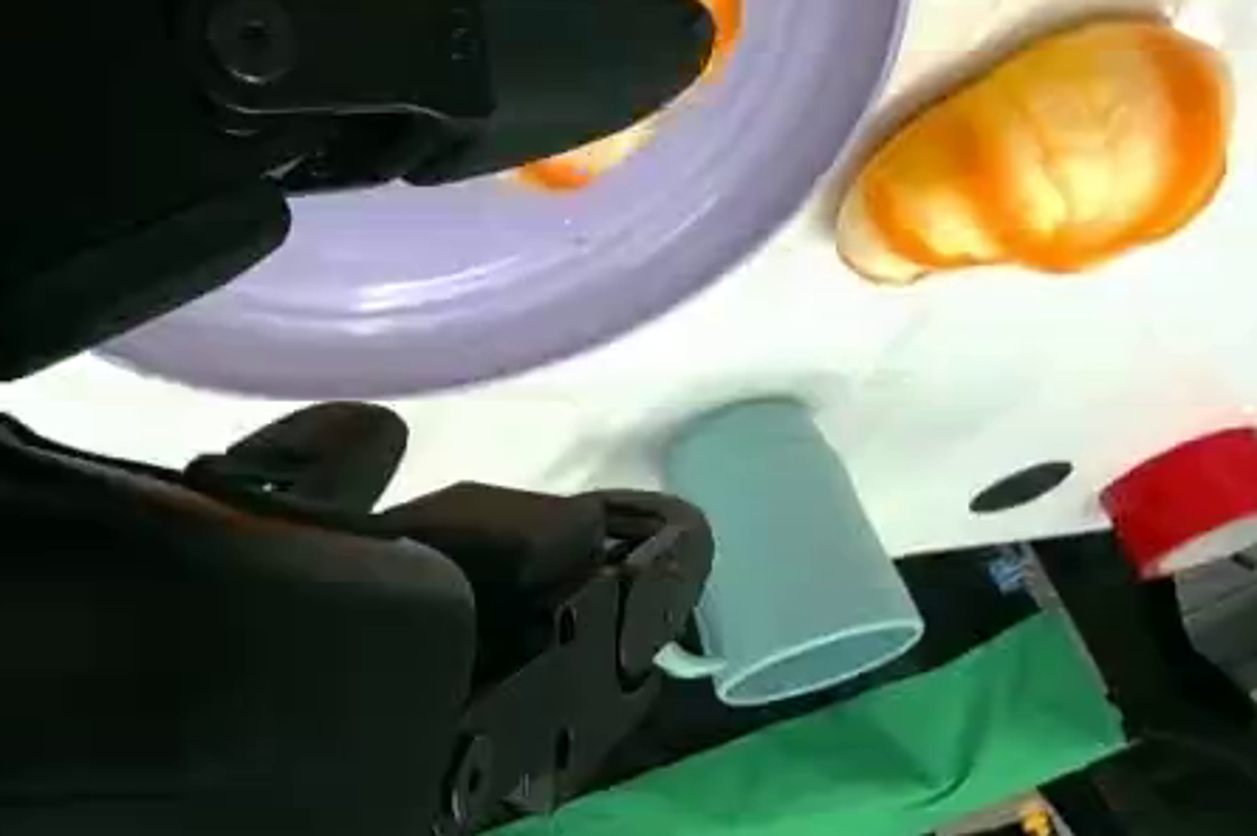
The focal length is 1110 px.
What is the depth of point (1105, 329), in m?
0.449
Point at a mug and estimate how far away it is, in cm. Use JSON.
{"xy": [809, 605], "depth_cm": 37.6}
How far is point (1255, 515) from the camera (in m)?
0.581
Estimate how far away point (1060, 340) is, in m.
0.445
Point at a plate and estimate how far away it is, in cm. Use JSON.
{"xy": [399, 289], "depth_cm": 28.9}
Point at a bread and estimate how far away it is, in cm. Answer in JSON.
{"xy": [1071, 156], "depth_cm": 27.6}
